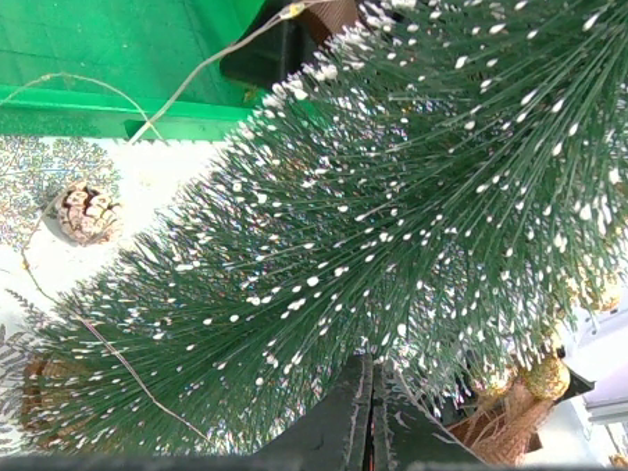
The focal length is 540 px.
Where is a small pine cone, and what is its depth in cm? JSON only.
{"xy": [89, 216], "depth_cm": 33.5}
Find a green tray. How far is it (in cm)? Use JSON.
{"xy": [129, 24], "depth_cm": 43.1}
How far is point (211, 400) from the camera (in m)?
0.18
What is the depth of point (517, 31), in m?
0.14
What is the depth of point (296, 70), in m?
0.39
